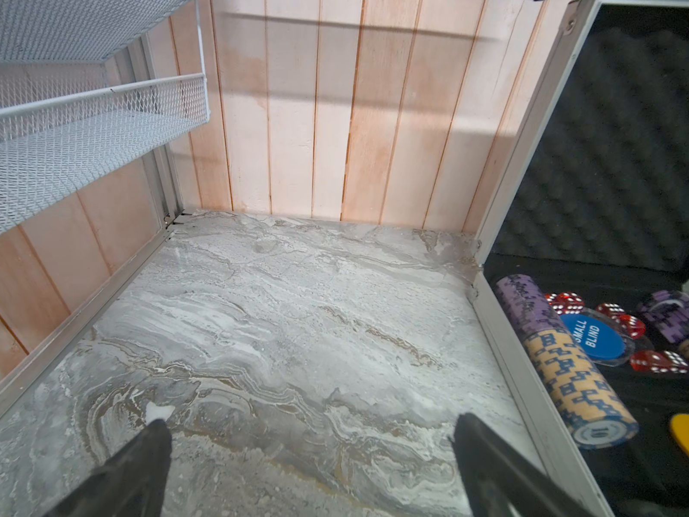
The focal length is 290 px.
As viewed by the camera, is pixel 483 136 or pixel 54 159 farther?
pixel 483 136

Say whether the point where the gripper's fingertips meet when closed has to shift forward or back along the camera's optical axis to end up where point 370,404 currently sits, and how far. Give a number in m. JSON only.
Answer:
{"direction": "forward", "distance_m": 0.131}

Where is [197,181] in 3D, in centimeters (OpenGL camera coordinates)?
(-22.4, 10.9, -42.0)

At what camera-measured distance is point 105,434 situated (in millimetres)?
181

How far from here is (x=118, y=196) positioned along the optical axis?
34.0 cm

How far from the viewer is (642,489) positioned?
0.659 ft

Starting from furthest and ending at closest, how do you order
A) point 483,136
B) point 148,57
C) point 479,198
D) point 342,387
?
point 479,198 → point 483,136 → point 148,57 → point 342,387

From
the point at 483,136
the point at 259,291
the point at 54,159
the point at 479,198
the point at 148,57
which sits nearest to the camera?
the point at 54,159

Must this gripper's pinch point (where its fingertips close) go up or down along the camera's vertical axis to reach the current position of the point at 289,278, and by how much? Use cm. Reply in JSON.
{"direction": "up", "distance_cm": 2.9}

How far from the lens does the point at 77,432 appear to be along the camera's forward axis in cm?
17.9

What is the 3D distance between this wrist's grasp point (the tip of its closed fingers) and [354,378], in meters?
0.153

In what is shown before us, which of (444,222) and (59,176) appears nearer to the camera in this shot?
(59,176)

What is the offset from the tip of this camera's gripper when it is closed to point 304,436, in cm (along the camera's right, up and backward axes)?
(-1.9, -6.5, -10.5)

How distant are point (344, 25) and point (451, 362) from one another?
1.187 feet

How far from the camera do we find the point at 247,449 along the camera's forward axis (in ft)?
0.615

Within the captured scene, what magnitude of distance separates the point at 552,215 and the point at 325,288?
0.232 metres

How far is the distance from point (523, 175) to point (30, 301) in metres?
0.473

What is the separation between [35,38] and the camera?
205mm

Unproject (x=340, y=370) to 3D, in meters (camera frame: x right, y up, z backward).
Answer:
(-0.005, -0.089, -0.245)

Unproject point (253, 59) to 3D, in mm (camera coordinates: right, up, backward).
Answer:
(-113, 229, -351)

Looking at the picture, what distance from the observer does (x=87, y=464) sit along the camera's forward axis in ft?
0.543

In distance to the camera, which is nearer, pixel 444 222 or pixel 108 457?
pixel 108 457

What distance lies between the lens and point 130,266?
1.051 feet

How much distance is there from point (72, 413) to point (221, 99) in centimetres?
35.4

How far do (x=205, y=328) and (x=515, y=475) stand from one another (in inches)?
10.08

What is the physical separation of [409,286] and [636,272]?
0.225 m

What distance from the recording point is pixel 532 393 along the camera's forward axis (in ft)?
0.745
